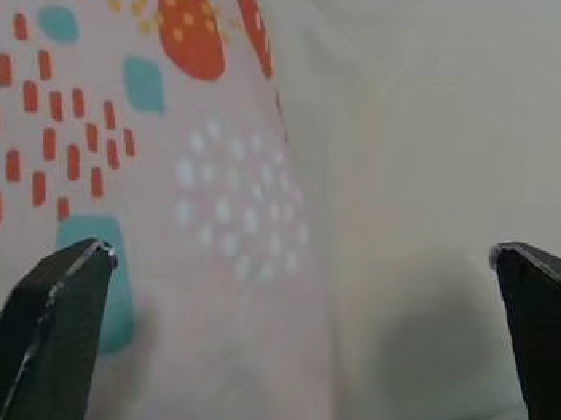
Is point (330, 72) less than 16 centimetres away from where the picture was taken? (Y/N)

N.

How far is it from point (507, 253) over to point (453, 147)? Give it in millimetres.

276 millimetres.

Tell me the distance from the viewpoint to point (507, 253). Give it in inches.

4.4 inches.

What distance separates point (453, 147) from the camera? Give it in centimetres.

37.8 centimetres.

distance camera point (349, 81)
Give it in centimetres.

36.6 centimetres.

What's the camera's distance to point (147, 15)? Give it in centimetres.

17.7 centimetres.

